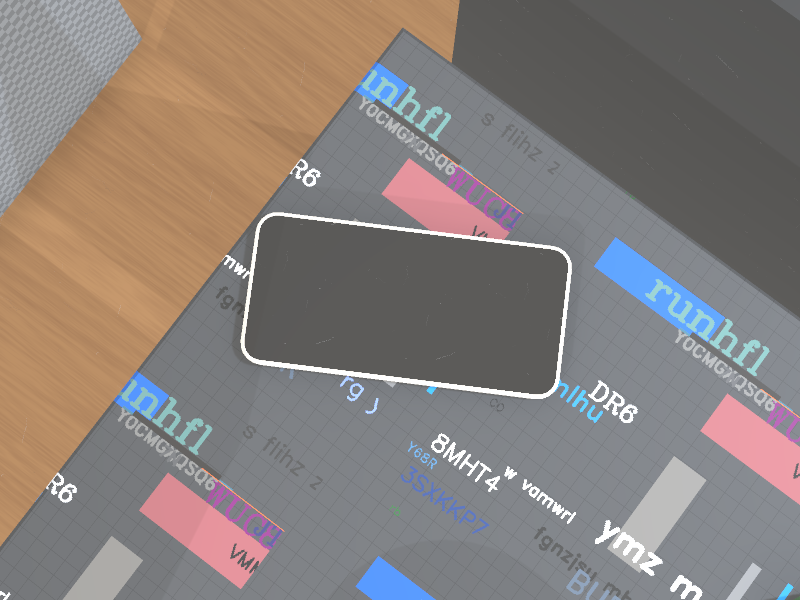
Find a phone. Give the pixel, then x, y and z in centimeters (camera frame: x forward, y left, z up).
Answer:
(406, 305), at (69.1, -0.3, -0.3)

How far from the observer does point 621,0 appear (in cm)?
70.2

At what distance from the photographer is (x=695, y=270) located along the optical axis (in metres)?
0.702

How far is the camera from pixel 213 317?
69.9 cm

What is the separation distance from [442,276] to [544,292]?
5.1 centimetres

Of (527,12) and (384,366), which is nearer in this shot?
(384,366)

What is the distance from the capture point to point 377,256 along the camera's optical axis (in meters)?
0.694

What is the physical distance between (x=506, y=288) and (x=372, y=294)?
6.6 centimetres

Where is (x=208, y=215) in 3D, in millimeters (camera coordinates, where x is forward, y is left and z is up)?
(1446, 198, 87)

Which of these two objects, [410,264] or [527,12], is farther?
[527,12]

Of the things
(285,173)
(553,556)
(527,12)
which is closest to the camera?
(553,556)

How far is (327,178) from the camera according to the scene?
2.320 feet

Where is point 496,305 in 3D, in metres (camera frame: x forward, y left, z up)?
(0.691, -0.048, -0.003)

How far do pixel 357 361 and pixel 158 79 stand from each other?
33.43 inches

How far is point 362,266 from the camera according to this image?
694 millimetres

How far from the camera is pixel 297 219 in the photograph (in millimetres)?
696

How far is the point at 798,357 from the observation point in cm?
69.7

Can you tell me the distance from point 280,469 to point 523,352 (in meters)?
0.133
